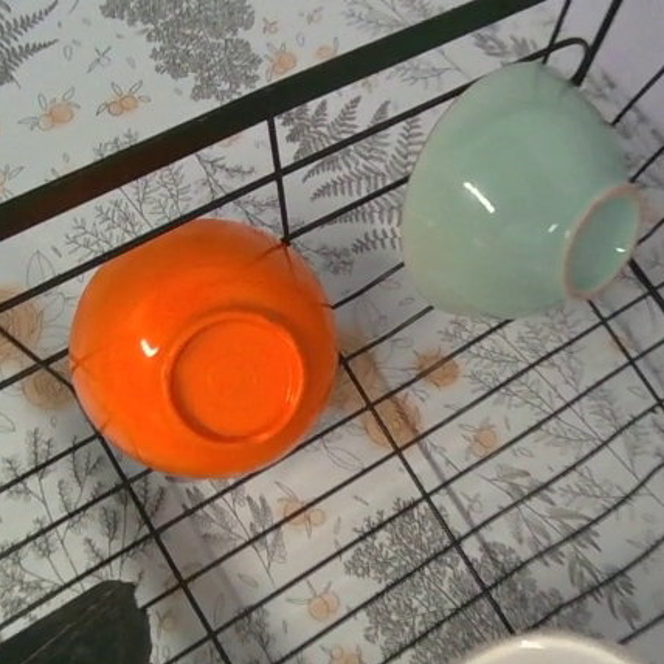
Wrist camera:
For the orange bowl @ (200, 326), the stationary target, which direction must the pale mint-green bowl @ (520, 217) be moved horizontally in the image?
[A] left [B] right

A

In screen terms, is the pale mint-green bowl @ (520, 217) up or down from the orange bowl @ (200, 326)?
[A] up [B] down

A

